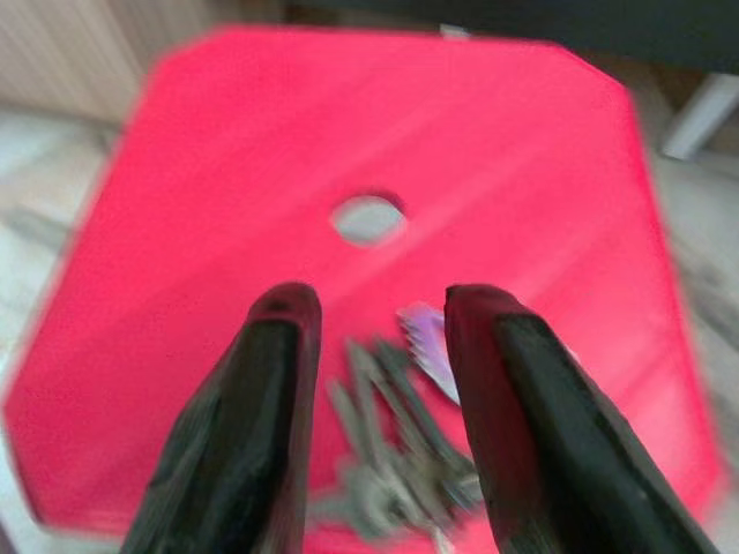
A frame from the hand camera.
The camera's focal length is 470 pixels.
The estimated depth of pixel x=117, y=79 from the camera is sixty-three centimetres.
Pixel x=385, y=166 lies at roughly twenty-one centimetres from the camera.
Subtracting the depth of the keys at x=393, y=462 from that of pixel x=329, y=289 gives four centimetres.
The camera is separated from pixel x=522, y=242 by nineteen centimetres.
In this image, the depth of pixel x=610, y=301 is roughly eighteen centimetres.
